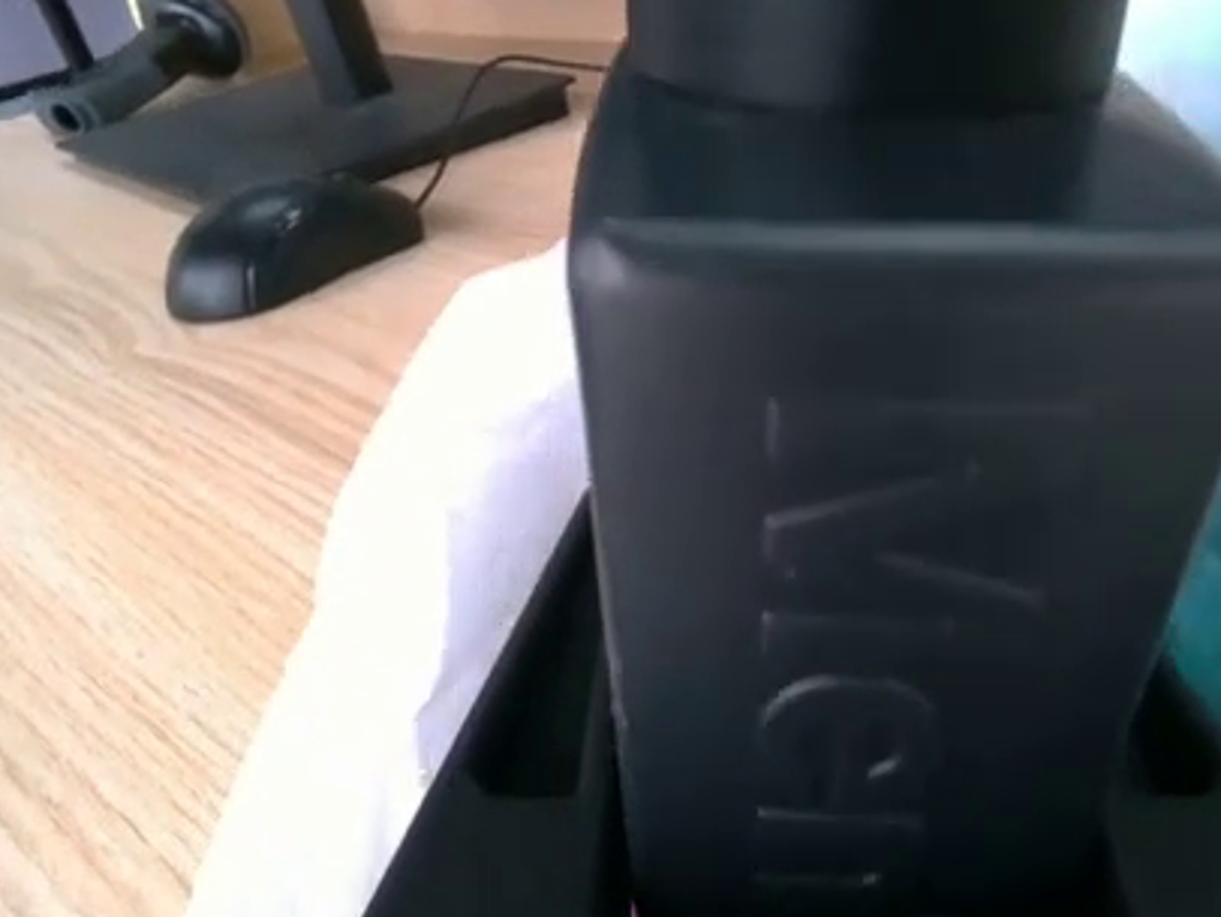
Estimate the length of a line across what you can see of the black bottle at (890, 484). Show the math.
Physical size ≈ 3.5 cm
Opposite edges: (593, 484), (1213, 484)
Apparent size = 1213 - 593 = 620 px
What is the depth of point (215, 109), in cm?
54.0
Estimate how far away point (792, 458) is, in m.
0.053
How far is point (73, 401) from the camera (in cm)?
29.0
